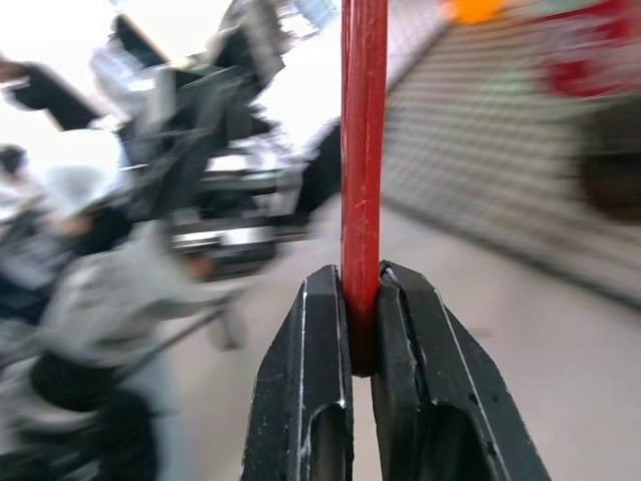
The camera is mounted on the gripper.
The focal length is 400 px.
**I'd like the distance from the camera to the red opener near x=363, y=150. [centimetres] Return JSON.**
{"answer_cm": 7.4}

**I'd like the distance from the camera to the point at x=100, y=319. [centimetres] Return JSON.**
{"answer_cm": 22.4}

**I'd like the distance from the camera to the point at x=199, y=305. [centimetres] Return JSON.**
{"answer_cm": 21.3}

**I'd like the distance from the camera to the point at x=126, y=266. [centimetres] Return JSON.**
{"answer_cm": 20.1}

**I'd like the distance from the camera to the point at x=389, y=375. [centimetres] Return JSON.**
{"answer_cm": 6.2}

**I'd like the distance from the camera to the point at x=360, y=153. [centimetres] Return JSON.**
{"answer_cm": 7.4}

